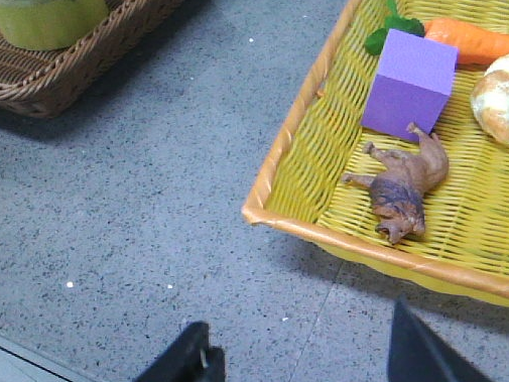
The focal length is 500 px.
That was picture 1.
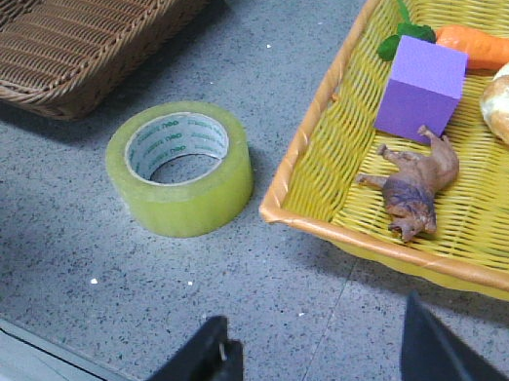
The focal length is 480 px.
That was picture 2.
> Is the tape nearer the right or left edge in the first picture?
left
